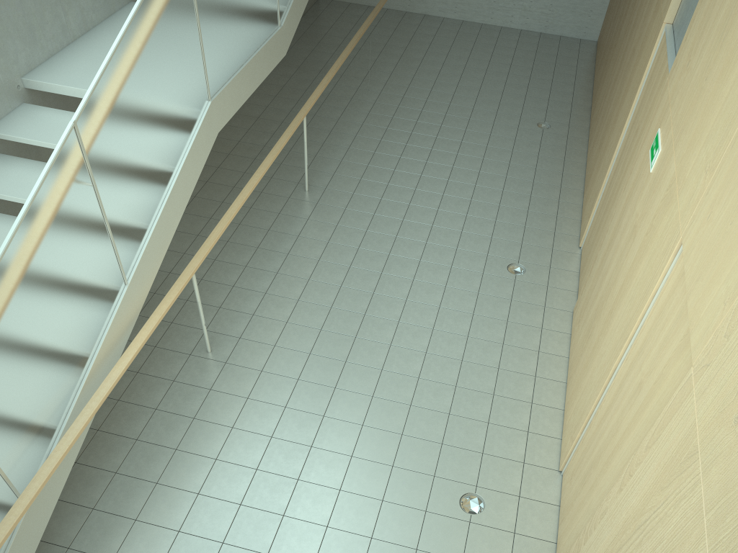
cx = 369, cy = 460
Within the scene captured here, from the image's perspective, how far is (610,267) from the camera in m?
4.61

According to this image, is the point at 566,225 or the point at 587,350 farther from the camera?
the point at 566,225

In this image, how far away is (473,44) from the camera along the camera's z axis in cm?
958

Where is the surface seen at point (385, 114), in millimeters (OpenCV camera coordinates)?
(222, -4525, 8029)

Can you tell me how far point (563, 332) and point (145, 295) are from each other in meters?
3.64

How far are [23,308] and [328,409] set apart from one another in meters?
2.34

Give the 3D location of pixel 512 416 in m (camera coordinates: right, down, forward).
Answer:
(1.17, -0.35, 5.01)

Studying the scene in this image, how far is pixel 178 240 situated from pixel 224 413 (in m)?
2.40

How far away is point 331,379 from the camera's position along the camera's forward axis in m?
5.15

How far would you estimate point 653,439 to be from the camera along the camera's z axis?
2.76m

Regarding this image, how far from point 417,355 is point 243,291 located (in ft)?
5.86

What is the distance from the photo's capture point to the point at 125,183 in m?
3.74

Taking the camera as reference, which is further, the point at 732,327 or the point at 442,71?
the point at 442,71

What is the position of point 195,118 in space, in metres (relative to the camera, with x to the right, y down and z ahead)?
(-1.24, -2.44, 4.37)

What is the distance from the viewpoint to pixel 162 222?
423 cm

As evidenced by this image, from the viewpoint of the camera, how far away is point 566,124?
8.14 meters

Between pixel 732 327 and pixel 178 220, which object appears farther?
pixel 178 220

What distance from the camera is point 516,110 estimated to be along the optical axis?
8.30 meters

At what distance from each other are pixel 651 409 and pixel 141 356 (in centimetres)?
403

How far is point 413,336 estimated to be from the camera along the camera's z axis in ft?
18.1

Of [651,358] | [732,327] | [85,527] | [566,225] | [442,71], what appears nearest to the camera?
[732,327]

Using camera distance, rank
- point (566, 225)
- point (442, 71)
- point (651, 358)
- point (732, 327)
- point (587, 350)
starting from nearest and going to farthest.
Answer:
1. point (732, 327)
2. point (651, 358)
3. point (587, 350)
4. point (566, 225)
5. point (442, 71)

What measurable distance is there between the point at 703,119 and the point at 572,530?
7.84ft
